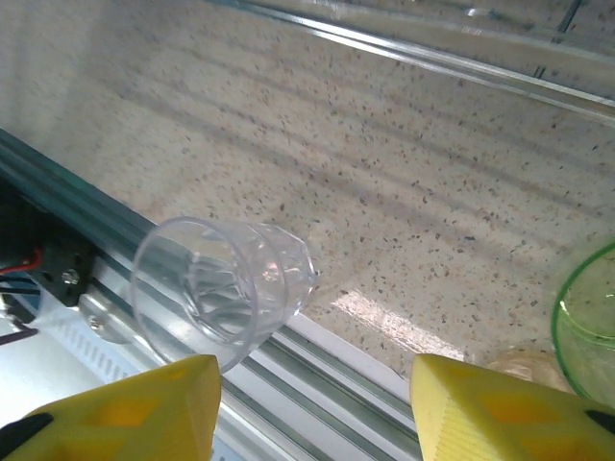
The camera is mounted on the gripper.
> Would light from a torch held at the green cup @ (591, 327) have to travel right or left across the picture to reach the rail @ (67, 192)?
left
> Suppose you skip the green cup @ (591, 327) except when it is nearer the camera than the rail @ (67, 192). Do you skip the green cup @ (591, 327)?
no
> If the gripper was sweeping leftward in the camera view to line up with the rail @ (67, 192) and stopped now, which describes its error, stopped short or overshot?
stopped short
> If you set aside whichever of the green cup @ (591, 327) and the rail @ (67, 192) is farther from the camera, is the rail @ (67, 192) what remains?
no
